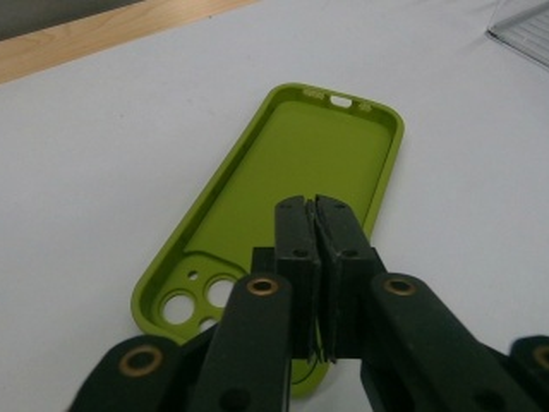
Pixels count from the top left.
Prompt: how much further back is the spot at (474, 83) compared to the green phone case at (294, 163)
[m] Roughly is fine. Number only.
Response: 0.04

Prompt: How far does the spot at (203, 241) lie from the point of view of this shot? [m] Roughly is fine. Number only.
Response: 0.16

Prompt: Which is nearer in depth, the spot at (436, 157) or the spot at (508, 282)?
Response: spot at (508, 282)

Prompt: Looking at this photo, what's the depth of the spot at (95, 241)? [m] Roughly is fine. Number only.
Response: 0.17

Prompt: Check which of the spot at (424, 121) and the spot at (489, 224) is farther from the camera.
Response: spot at (424, 121)

Prompt: Checking: how far is the spot at (474, 83) from the green phone case at (294, 163)? [m] Roughly is fine. Number only.
Response: 0.14

